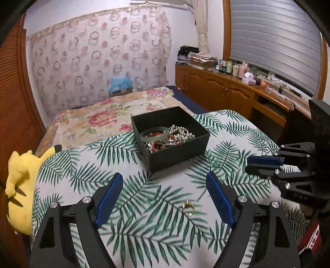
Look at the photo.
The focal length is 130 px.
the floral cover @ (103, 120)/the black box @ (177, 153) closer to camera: the black box
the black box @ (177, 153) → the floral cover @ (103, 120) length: 91.8cm
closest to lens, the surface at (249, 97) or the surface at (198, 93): the surface at (249, 97)
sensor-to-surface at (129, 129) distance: 83.1cm
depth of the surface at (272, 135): 113.1cm
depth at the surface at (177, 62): 195.1cm
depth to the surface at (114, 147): 28.8cm
